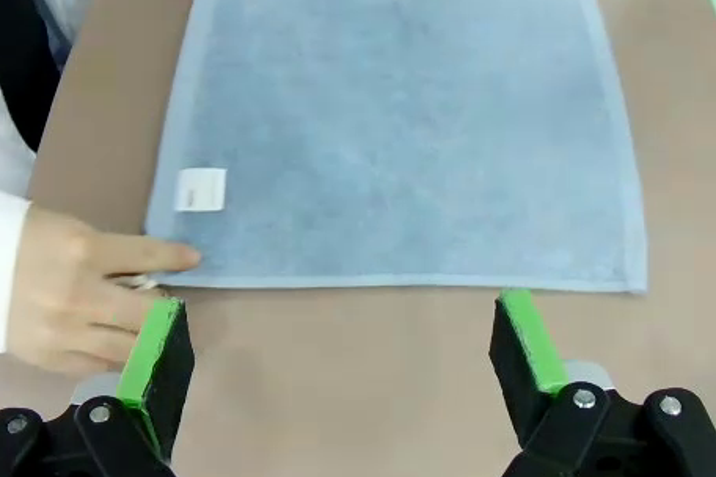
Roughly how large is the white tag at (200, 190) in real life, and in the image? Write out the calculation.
True span ≈ 3.1 cm
Opposite edges: (200, 168), (200, 211)
Span in the image = 211 − 168 = 43 px
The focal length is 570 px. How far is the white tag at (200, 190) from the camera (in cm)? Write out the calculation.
Depth = focal length × true span / span in the image = 570 × 3.1 / 43 = 41.1 cm
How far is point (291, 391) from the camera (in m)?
0.325
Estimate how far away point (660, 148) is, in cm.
39.8
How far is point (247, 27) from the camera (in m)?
0.450
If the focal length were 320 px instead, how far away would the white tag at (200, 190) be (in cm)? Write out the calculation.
Depth = focal length × true span / span in the image = 320 × 3.1 / 43 = 23.1 cm
